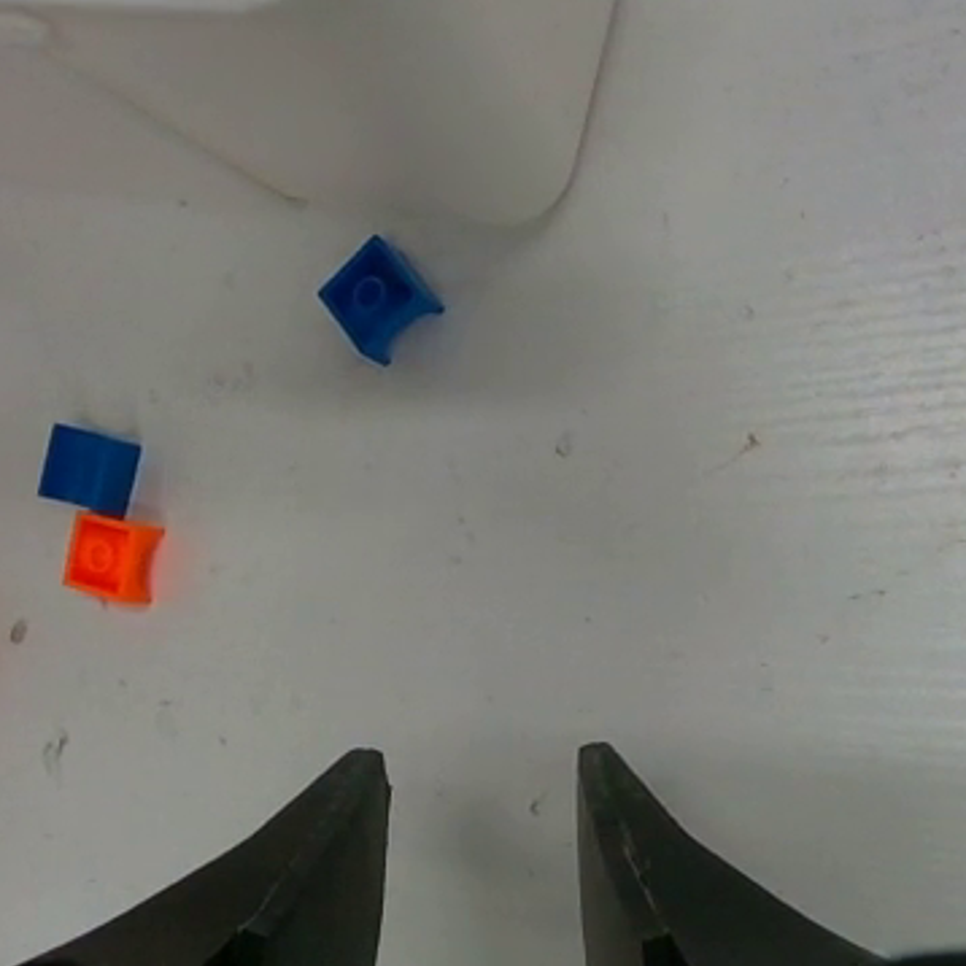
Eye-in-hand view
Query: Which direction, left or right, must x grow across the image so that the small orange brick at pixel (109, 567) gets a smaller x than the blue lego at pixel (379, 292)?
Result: right
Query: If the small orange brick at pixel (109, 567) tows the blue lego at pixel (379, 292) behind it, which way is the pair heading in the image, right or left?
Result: left
